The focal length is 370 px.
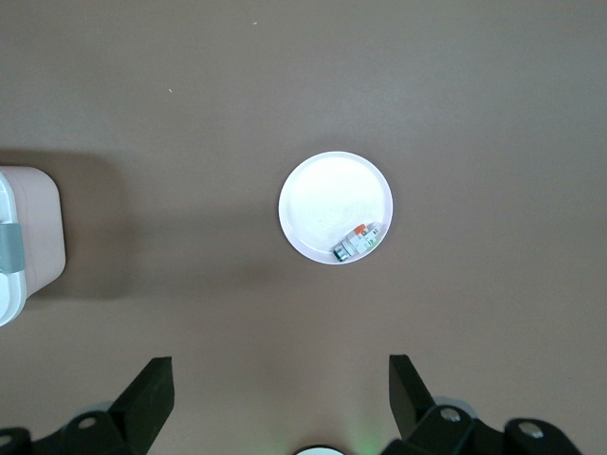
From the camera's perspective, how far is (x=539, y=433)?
0.092m

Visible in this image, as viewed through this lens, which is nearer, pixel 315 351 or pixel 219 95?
pixel 219 95

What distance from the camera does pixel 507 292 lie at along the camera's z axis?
63.8 centimetres

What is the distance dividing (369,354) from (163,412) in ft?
1.876

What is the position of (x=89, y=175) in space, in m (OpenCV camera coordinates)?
(-0.358, -0.088, 0.605)

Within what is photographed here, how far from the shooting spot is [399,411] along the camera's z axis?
0.424 feet

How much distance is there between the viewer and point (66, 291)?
0.645 metres

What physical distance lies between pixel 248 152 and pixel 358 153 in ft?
0.585

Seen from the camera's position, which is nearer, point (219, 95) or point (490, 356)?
point (219, 95)

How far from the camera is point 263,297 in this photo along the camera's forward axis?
64.3cm

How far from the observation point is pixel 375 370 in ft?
2.196

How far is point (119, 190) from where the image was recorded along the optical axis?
0.609 m

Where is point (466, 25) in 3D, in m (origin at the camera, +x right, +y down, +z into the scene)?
(0.245, -0.311, 0.555)

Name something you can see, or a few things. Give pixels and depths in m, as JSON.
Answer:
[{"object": "pink plate", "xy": [333, 195], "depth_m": 0.606}]

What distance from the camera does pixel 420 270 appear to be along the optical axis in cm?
63.1

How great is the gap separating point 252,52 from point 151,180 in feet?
0.862

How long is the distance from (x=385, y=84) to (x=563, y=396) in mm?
654
